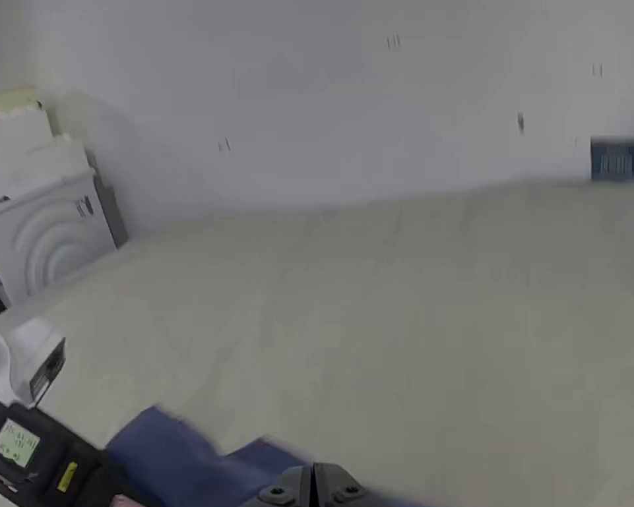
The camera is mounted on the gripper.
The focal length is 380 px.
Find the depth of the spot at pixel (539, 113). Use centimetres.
Around 94.4 cm

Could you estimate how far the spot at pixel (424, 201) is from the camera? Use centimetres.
Around 90.9 cm

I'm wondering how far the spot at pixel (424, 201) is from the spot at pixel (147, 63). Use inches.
Around 45.4 in

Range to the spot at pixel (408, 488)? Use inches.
Around 8.8 in

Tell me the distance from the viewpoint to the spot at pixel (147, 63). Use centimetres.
Around 125.5 cm

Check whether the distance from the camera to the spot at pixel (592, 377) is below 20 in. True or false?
True

